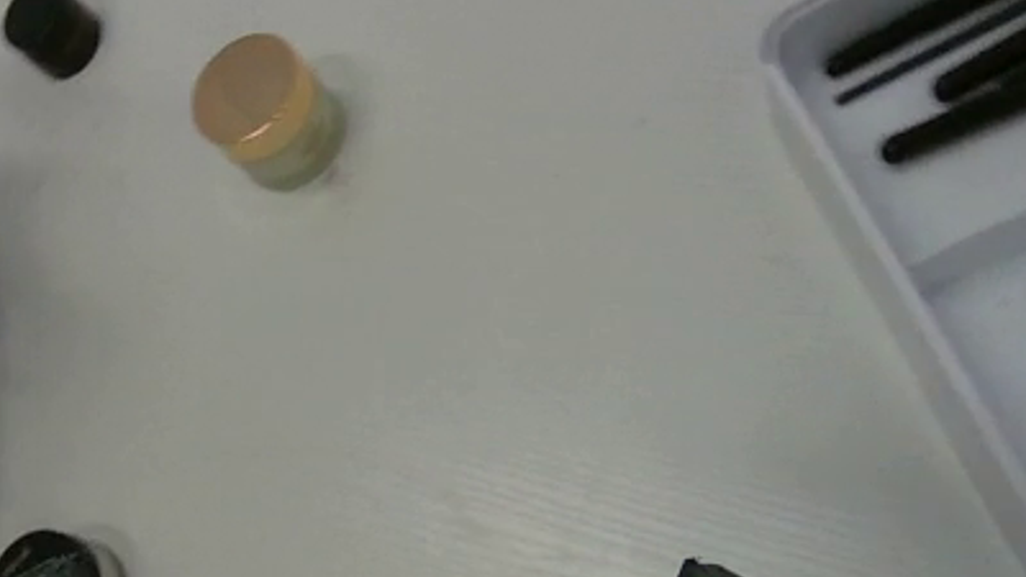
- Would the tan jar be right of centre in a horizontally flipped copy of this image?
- Yes.
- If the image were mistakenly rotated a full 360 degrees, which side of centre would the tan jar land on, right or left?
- Left.
